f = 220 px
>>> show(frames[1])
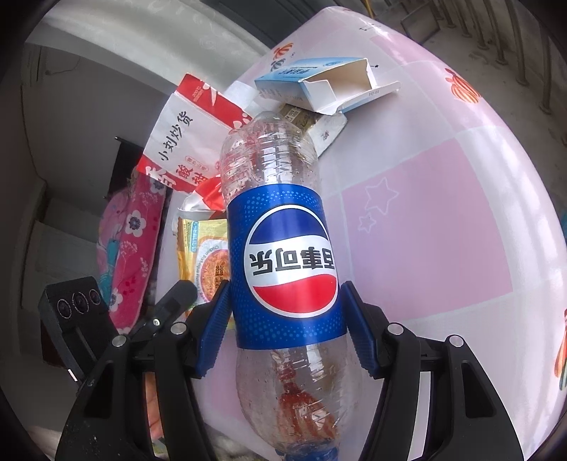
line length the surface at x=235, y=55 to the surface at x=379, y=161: 0.87m
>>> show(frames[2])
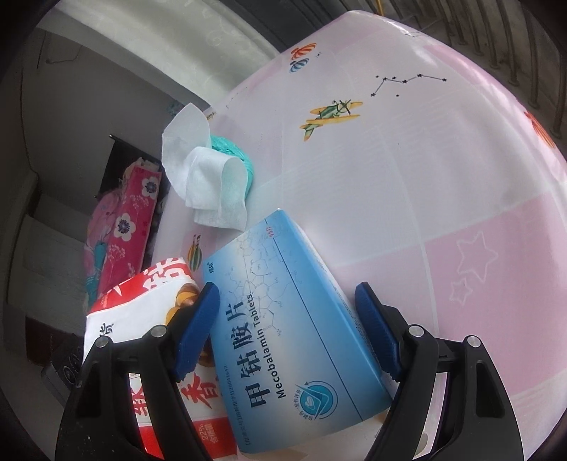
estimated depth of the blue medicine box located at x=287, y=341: 0.10m
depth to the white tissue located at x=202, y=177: 0.18m
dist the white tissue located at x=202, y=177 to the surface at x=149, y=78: 0.99m
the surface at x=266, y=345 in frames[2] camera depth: 0.10m
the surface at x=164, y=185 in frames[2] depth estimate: 2.15m
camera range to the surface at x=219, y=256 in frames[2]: 0.15m
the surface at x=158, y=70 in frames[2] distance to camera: 0.50m
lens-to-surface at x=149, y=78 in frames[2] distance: 0.65m
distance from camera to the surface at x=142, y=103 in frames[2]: 1.31m
